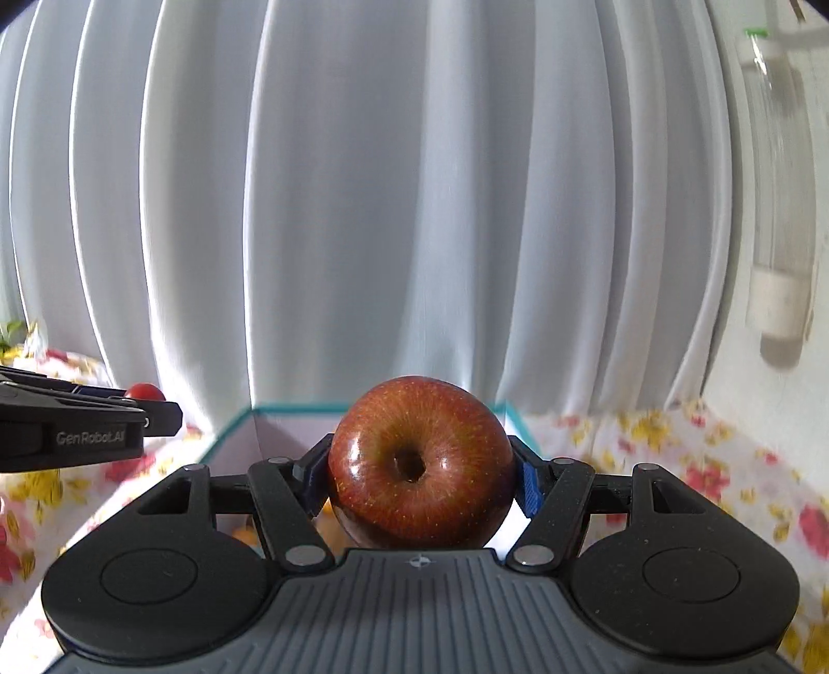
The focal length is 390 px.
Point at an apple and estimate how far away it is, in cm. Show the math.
Position in the image: (421, 466)
Edges: (328, 462), (513, 462)
Size in the image = 513 − 328 = 185 px
True size ≈ 5.3 cm
Distance from the camera = focal length × true size / size in the image = 390 × 5.3 / 185 = 11.2 cm
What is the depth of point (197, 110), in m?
0.361
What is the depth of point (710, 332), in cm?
50.0
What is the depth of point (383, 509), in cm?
9.6
